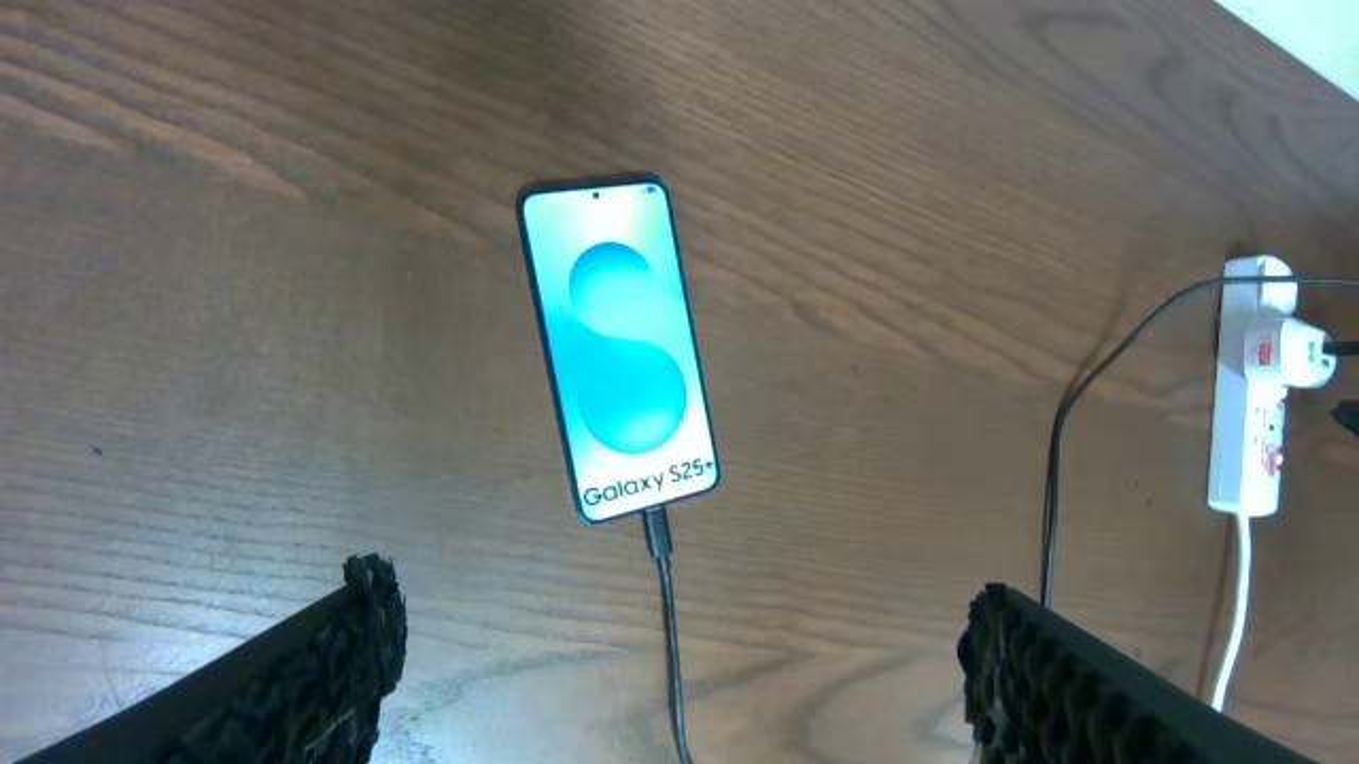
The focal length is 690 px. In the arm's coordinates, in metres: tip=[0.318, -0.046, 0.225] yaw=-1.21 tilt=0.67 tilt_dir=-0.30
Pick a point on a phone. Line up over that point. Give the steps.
Phone: at (597, 221)
Going straight down, the gripper lands at: (451, 483)
Gap right in the picture: about 0.061 m
Gap up in the picture: about 0.122 m
Picture right, in the arm's axes = (cos(yaw), sin(yaw)) = (cos(-1.21), sin(-1.21)) = (0.353, -0.936)
Picture up, in the arm's axes = (-sin(yaw), cos(yaw)) = (0.936, 0.353)
Move = gap right * picture right + gap up * picture up = 0.061 * (0.353, -0.936) + 0.122 * (0.936, 0.353) = (0.136, -0.014) m
Target = tip + move = (0.318, -0.046) + (0.136, -0.014) = (0.454, -0.060) m
Length of the move = sqrt(0.136^2 + (-0.014)^2) = 0.137 m
Lined up before moving (within 0.02 m)? 0.137 >= 0.02, so no
